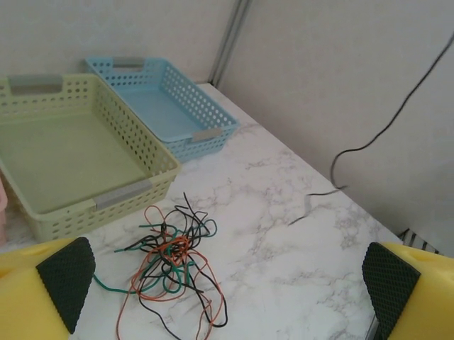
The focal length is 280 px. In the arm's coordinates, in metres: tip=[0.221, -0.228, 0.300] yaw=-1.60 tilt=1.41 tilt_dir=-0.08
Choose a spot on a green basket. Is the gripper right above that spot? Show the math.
Green basket: pixel (128, 192)
Spot straight below the gripper: below the picture
Gap right in the picture ~ -0.067 m
Gap up in the picture ~ 0.204 m
Picture right, in the arm's axes = (cos(yaw), sin(yaw)) = (cos(-1.60), sin(-1.60)) = (-0.029, -1.000)
Picture up, in the arm's axes = (-sin(yaw), cos(yaw)) = (1.000, -0.029)
Move = gap right * picture right + gap up * picture up = -0.067 * (-0.029, -1.000) + 0.204 * (1.000, -0.029) = (0.206, 0.061) m
Goal = tip + move = (0.221, -0.228) + (0.206, 0.061) = (0.427, -0.167) m
Length of the move = sqrt(0.206**2 + 0.061**2) = 0.215 m
Lined up (within 0.02 m)? 0.215 >= 0.02, so no
